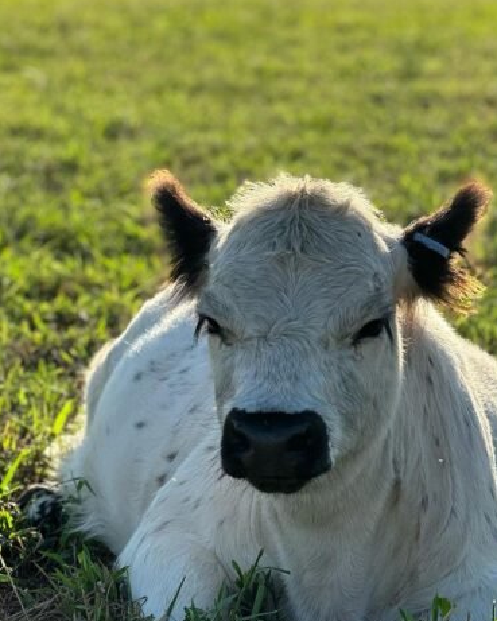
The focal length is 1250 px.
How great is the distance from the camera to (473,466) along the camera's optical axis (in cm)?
396

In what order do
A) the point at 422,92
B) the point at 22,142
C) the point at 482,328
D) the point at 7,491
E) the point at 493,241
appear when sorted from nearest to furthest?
the point at 7,491
the point at 482,328
the point at 493,241
the point at 22,142
the point at 422,92

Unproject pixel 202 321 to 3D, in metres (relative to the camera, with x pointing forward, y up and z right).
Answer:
(3.69, -0.03, -0.13)

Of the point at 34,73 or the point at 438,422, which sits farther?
the point at 34,73

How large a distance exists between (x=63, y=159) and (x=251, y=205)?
6.60m

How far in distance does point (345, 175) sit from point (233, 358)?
630 centimetres

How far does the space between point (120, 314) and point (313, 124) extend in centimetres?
554

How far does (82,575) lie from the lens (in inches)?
159

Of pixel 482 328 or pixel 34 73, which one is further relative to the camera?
pixel 34 73

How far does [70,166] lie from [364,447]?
688cm

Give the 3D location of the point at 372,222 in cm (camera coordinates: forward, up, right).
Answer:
(369, 26, 36)

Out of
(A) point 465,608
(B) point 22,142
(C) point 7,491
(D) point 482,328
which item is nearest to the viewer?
(A) point 465,608

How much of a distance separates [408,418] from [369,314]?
1.75 ft

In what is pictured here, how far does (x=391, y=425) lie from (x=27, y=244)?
15.0ft

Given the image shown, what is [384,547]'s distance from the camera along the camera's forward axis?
12.4 feet

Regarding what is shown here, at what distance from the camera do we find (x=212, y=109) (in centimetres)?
1242

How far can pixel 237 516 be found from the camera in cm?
393

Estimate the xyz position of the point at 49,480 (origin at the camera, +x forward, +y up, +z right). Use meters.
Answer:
(5.06, -0.69, -0.81)

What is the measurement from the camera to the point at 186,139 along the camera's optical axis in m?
10.9

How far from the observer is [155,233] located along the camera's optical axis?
8.22 meters

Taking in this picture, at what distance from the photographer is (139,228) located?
8.26 m

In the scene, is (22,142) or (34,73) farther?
(34,73)

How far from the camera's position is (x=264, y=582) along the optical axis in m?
3.78
